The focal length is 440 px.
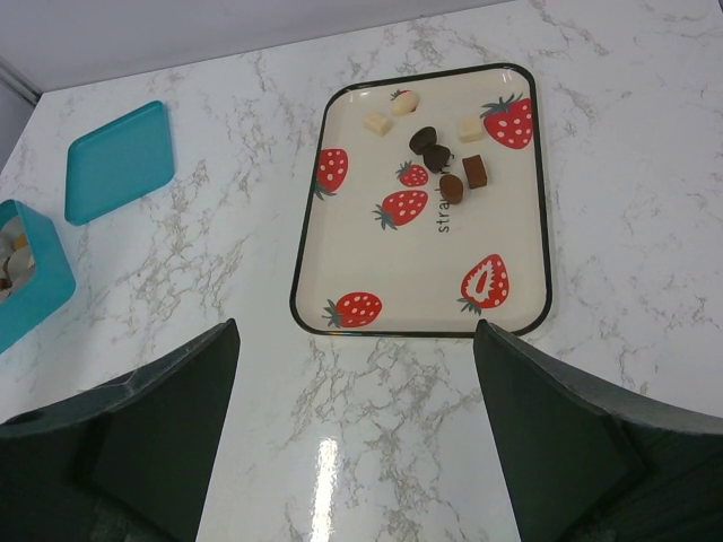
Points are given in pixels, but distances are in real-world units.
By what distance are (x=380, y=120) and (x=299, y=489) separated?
43.3cm

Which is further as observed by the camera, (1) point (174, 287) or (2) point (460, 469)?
(1) point (174, 287)

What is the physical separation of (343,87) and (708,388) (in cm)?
54.4

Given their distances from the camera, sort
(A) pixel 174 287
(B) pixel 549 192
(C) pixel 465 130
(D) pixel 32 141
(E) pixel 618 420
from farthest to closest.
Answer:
(D) pixel 32 141
(A) pixel 174 287
(C) pixel 465 130
(B) pixel 549 192
(E) pixel 618 420

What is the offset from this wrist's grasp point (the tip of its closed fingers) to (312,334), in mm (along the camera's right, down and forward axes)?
(-49, 47, 327)

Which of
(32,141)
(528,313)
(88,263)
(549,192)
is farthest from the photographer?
(32,141)

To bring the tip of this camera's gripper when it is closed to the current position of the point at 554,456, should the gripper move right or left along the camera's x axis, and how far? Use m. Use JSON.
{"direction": "right", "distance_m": 0.041}

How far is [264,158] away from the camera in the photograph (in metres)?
0.61

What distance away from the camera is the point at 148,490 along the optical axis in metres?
0.09

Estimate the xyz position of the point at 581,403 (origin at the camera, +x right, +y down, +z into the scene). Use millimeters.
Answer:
(40, 24, 79)

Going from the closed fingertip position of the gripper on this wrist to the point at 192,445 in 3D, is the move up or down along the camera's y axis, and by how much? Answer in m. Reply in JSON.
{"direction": "down", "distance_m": 0.022}

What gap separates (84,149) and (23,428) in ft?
2.69

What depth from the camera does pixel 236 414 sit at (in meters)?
0.46

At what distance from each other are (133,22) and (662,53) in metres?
0.77

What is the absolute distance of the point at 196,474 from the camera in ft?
0.36

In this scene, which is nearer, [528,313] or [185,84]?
[528,313]

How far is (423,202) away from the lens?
1.656 feet

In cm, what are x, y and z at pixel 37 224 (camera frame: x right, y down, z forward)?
(-46.4, -6.9, 62.9)

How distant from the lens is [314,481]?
0.41 meters

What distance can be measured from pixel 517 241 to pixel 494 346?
1.154 ft

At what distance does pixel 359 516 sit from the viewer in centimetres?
38.8

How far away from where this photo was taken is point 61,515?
64mm

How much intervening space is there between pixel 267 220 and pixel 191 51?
16.19 inches

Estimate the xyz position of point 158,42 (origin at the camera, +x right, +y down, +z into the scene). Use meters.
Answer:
(-0.344, -0.394, 0.749)

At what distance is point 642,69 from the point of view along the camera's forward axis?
504mm

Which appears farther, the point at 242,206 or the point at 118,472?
the point at 242,206

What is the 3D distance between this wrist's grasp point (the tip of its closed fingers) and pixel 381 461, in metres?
0.30
